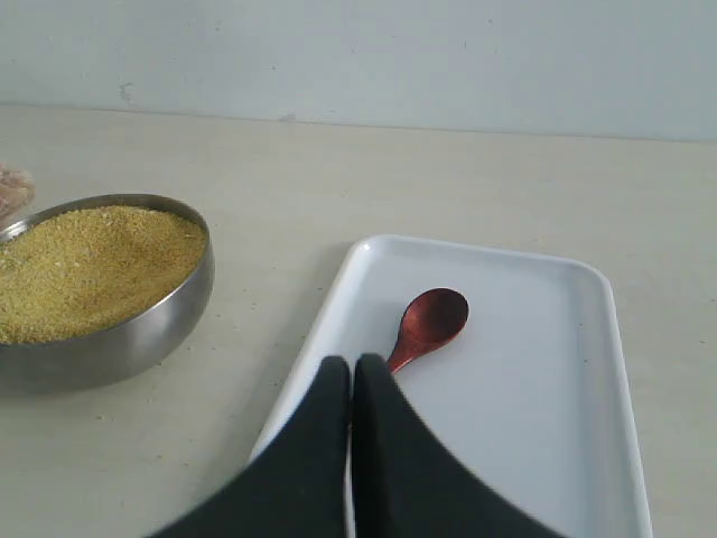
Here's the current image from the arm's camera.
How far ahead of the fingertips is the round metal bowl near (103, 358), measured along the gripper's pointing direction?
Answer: Roughly 0.155 metres
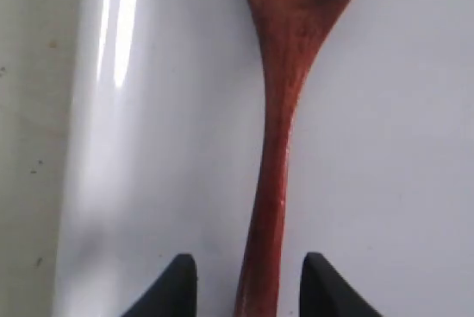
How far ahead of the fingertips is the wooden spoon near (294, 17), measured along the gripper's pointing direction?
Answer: Roughly 0.029 metres
